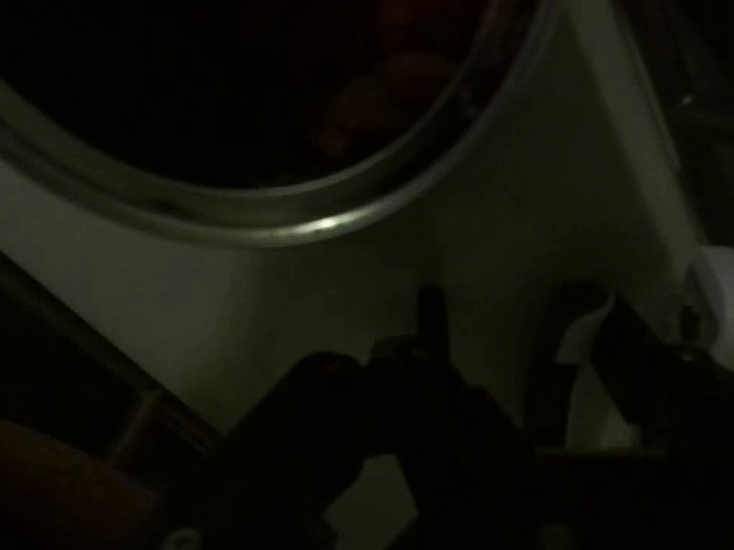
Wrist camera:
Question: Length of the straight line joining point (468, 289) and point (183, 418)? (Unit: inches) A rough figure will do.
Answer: 4 in or so.

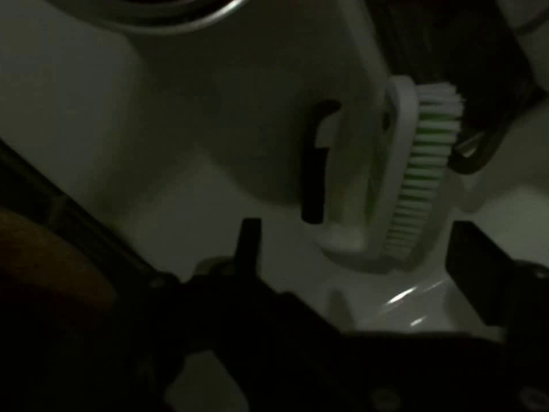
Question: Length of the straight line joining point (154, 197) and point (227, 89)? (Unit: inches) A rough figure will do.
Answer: 3 in or so.

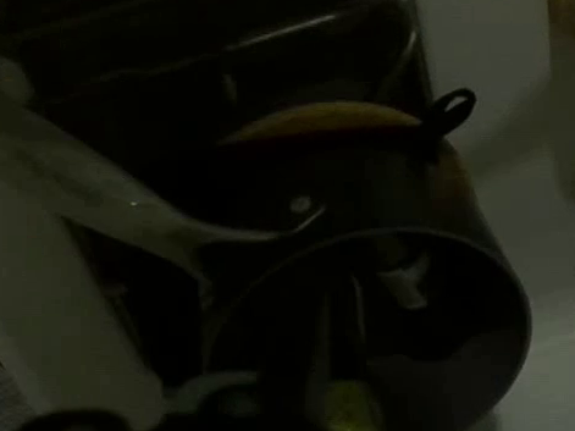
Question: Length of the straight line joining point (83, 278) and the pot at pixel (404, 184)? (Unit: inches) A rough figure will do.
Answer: 9 in or so.

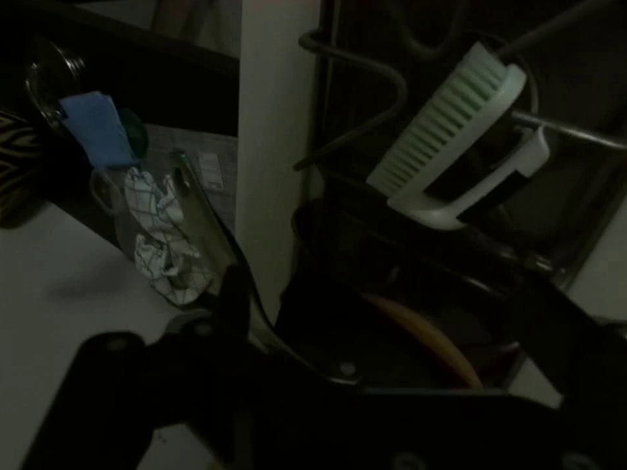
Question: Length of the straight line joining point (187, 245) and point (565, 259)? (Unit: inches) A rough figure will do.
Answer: 24 in or so.

